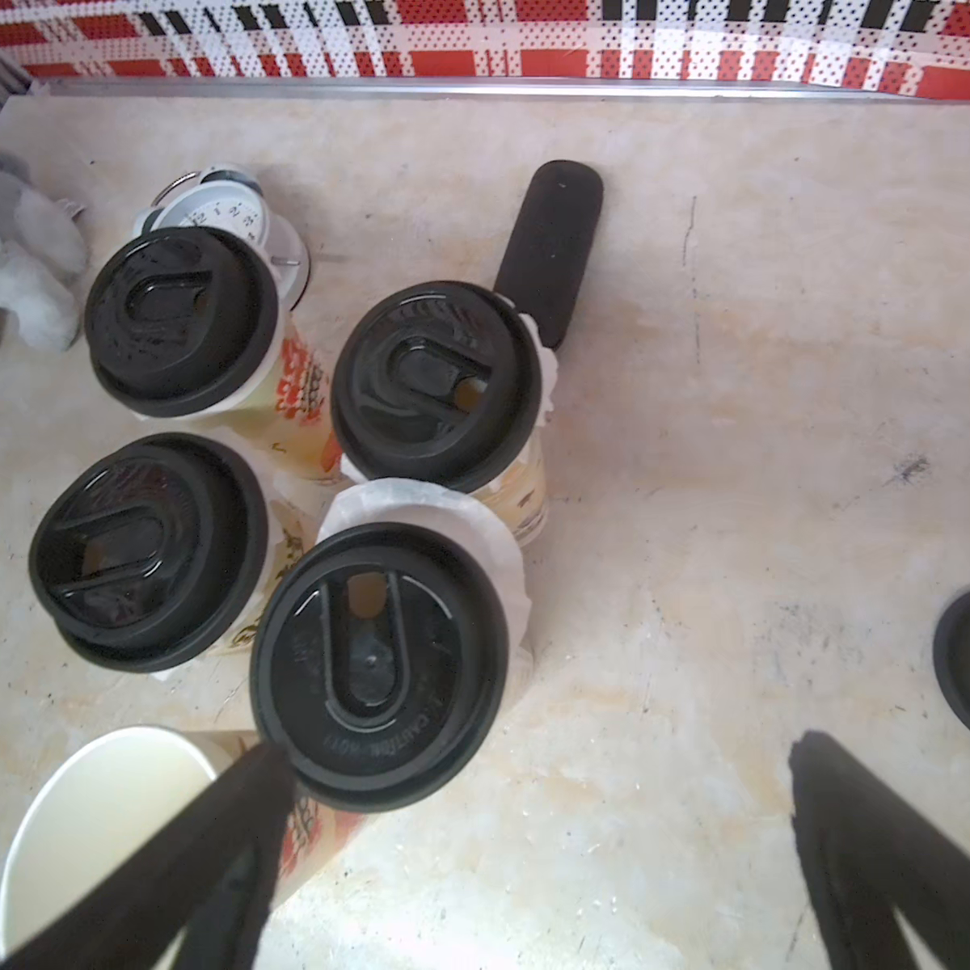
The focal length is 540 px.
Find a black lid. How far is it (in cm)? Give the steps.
Location: (435, 389)
Edges: (336, 370), (539, 397)
Apparent span = sqrt((539 - 336)^2 + (397 - 370)^2) = 205 px
Real span: about 8.3 cm
Depth = focal length * real span / apparent span = 540 * 8.3 / 205 = 21.9 cm
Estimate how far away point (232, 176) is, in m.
0.46
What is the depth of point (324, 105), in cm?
54.0
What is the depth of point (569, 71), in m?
0.54
